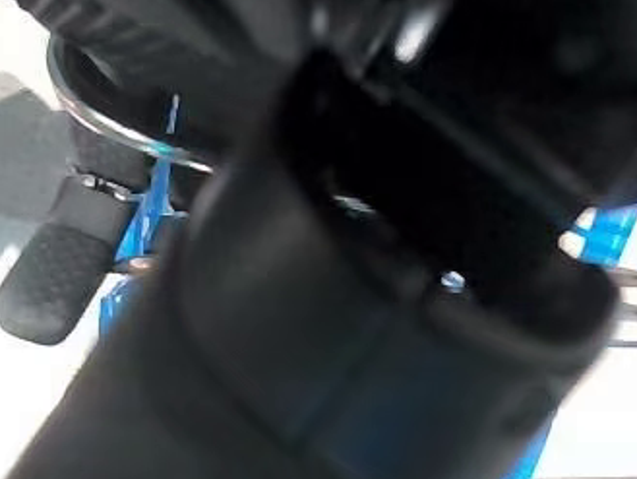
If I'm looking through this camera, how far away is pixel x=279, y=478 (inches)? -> It's roughly 2.0 inches from the lens.
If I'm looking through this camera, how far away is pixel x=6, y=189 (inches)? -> It's roughly 20.3 inches from the lens.
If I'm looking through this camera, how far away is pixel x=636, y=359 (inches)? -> It's roughly 23.9 inches from the lens.
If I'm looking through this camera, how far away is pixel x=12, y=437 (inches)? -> It's roughly 22.9 inches from the lens.
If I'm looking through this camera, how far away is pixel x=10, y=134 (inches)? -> It's roughly 19.9 inches from the lens.
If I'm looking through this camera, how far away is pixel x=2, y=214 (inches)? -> It's roughly 20.5 inches from the lens.
